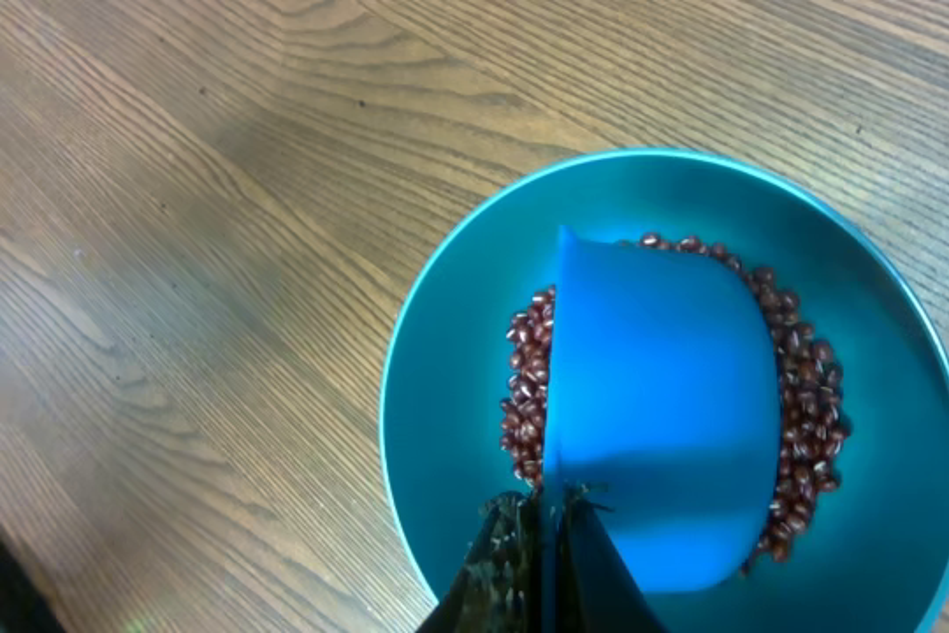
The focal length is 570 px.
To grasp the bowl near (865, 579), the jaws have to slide right.
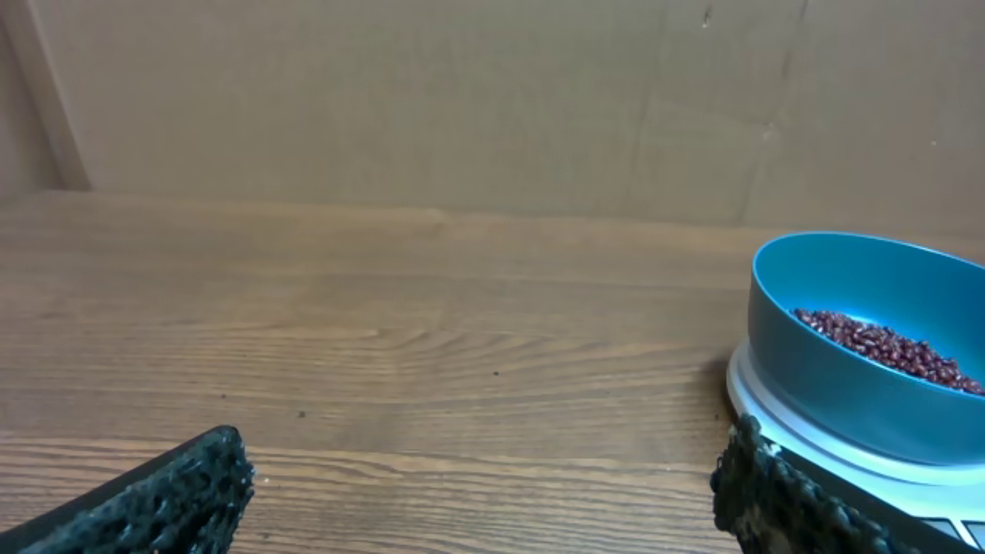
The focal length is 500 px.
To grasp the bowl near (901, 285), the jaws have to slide right.
